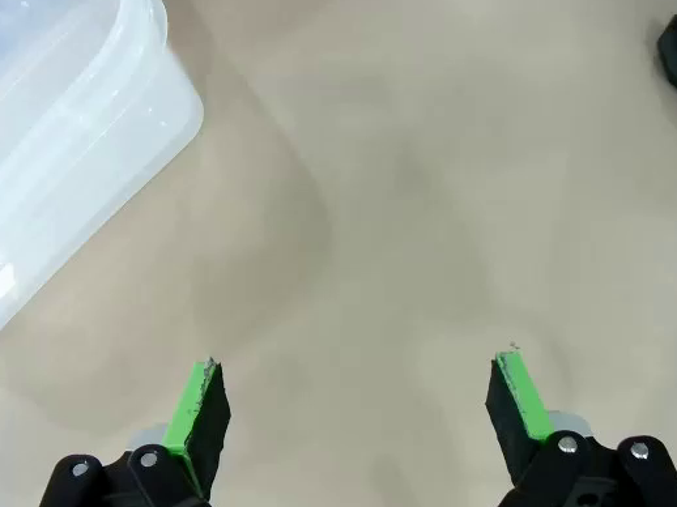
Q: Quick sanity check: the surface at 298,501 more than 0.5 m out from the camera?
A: No
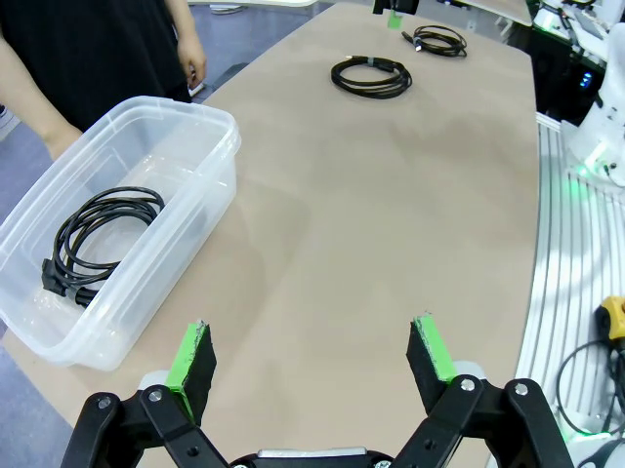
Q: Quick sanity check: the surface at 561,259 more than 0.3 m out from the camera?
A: Yes
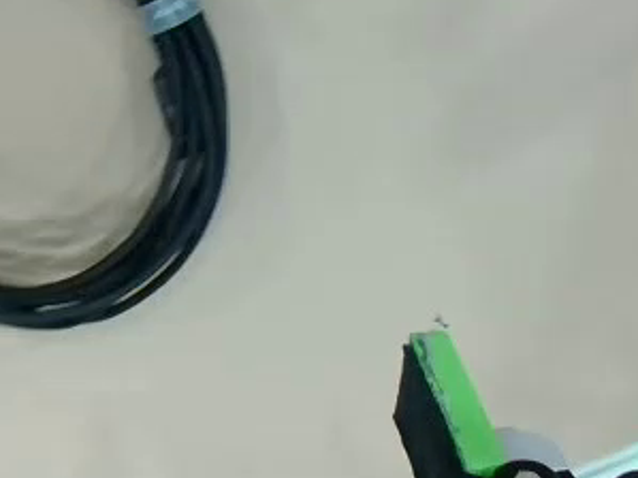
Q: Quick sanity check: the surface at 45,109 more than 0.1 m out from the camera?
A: Yes
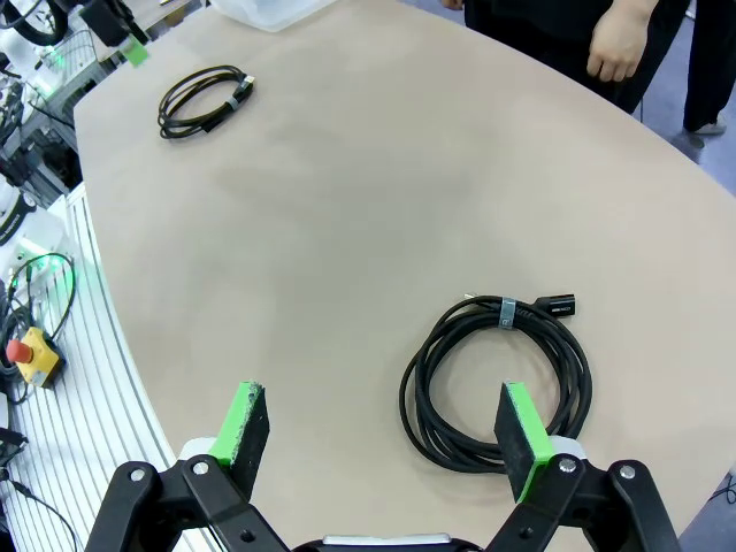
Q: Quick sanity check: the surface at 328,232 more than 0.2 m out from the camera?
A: Yes
